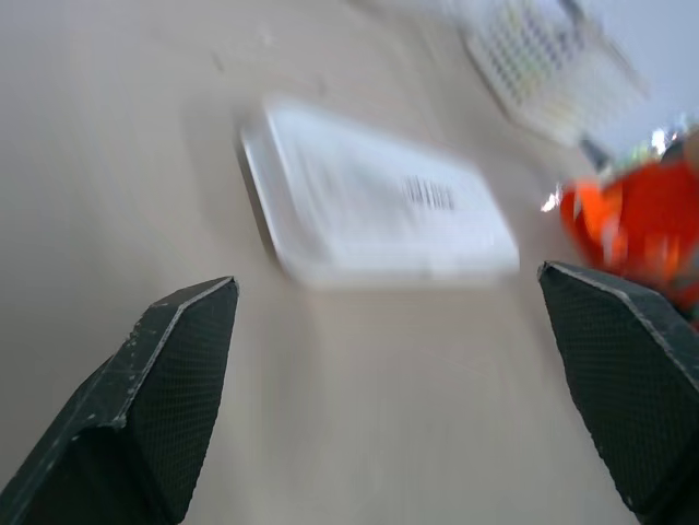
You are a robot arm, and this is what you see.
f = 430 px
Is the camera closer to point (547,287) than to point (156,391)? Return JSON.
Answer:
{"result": false}
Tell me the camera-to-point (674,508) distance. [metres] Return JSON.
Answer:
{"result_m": 0.062}
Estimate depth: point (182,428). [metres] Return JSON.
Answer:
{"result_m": 0.070}
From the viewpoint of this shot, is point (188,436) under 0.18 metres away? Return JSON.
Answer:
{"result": true}
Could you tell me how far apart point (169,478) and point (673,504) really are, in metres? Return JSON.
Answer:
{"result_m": 0.075}
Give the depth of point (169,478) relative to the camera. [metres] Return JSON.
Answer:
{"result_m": 0.066}
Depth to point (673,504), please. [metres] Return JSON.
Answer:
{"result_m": 0.062}
